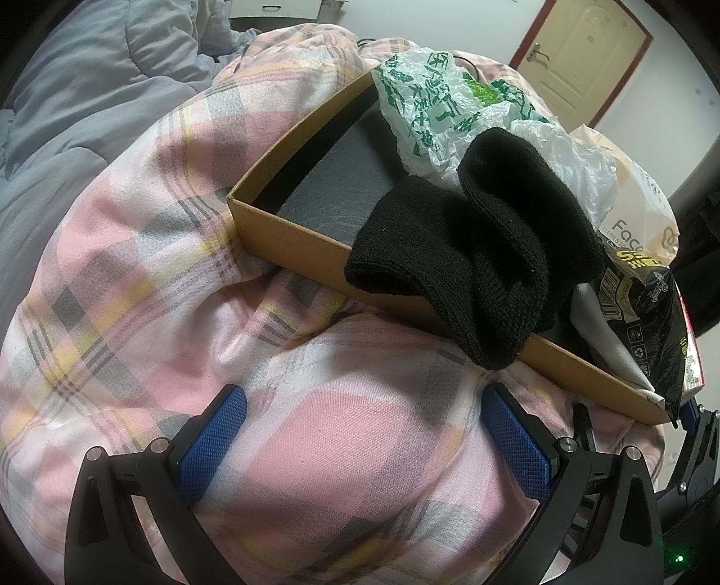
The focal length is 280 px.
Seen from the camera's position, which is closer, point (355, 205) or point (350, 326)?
point (350, 326)

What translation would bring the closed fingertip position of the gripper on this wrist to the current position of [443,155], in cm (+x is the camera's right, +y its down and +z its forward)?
(4.7, -11.8, 0.5)

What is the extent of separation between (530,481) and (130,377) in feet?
0.51

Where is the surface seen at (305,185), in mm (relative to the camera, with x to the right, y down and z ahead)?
(-32, -69, 148)

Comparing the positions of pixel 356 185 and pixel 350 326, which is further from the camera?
pixel 356 185

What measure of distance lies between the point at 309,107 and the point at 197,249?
4.23 inches

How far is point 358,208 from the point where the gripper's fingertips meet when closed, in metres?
0.09

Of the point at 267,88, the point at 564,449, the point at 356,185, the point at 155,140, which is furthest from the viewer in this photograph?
the point at 356,185

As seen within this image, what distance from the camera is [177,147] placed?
8.9cm

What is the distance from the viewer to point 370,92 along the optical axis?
187mm

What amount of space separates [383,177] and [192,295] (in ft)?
0.42

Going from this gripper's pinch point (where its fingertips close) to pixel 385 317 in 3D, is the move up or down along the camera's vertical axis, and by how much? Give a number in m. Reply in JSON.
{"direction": "up", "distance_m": 0.029}

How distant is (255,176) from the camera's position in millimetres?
109

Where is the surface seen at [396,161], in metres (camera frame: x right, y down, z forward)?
(0.024, -0.097, 0.169)

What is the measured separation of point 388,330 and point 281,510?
80 mm

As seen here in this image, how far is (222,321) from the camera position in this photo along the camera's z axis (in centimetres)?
11.2

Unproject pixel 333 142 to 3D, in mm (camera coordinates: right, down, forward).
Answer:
(-19, -111, 167)

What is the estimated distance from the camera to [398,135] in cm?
15.6

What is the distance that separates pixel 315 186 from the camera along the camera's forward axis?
0.487 ft

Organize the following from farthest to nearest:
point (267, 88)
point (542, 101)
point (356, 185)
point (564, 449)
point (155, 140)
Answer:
point (542, 101) → point (356, 185) → point (267, 88) → point (155, 140) → point (564, 449)

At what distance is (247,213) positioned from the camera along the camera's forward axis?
3.68 inches

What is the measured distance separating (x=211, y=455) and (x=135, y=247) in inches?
3.28

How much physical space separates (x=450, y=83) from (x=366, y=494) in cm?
22.8

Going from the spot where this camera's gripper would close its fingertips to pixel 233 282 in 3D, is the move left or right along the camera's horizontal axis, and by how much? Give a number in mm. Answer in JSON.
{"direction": "left", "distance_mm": 58}

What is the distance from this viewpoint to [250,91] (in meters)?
0.11

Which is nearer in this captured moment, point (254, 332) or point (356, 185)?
point (254, 332)

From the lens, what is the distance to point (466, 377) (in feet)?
0.33
